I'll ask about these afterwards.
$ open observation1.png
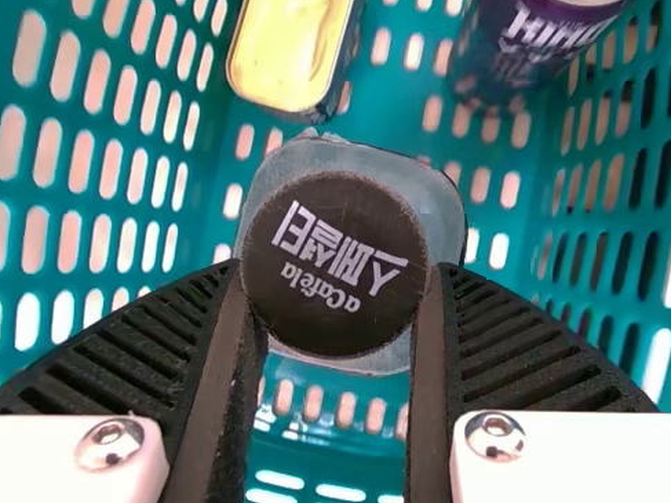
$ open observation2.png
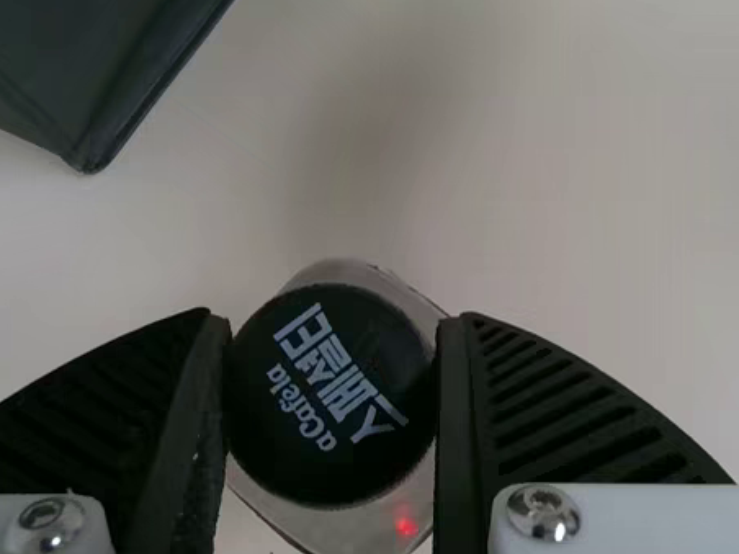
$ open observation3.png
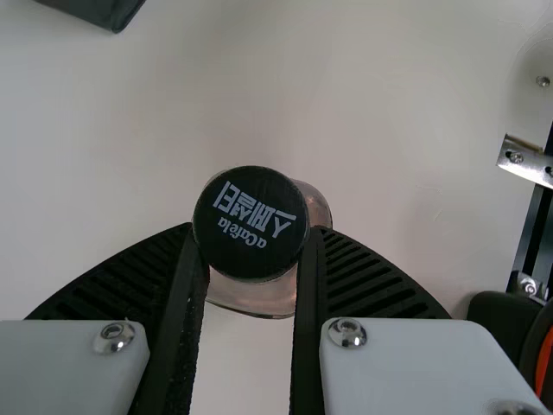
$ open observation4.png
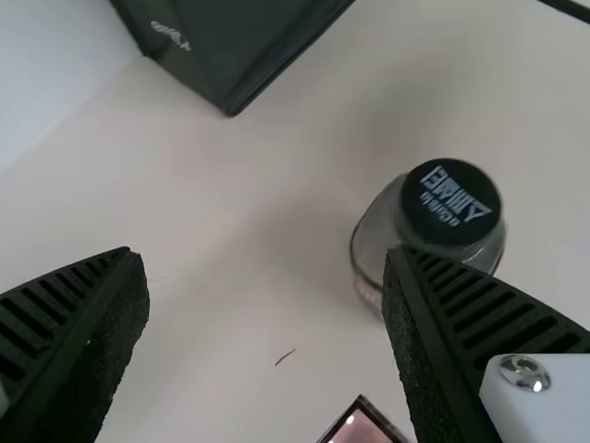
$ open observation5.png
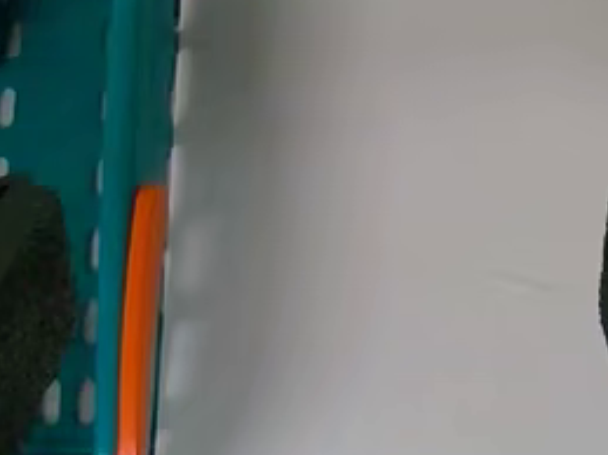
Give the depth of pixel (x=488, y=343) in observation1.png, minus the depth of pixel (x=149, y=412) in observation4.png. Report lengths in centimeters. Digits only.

-19.6

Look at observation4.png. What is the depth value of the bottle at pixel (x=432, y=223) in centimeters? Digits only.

15.4

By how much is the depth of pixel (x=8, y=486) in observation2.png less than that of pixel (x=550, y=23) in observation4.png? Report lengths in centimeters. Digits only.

28.7

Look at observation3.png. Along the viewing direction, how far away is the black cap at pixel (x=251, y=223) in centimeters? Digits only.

10.9

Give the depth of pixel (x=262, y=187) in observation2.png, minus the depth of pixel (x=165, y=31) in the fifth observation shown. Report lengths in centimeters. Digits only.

4.3

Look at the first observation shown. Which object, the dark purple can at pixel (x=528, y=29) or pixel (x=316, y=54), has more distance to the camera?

pixel (x=316, y=54)

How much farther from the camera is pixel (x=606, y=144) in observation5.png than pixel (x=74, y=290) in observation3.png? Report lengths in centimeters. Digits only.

20.5

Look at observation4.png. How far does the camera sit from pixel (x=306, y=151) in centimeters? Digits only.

35.0

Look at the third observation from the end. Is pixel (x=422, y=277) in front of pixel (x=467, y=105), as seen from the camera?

yep

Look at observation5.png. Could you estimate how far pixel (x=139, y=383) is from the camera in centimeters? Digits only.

24.8

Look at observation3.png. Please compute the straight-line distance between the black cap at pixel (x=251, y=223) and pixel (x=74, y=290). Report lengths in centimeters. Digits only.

5.2

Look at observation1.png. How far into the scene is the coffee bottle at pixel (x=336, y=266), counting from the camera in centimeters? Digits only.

10.9

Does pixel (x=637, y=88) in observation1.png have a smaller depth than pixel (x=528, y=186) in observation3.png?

yep

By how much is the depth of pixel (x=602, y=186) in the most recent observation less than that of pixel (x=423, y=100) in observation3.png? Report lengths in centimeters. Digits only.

5.8

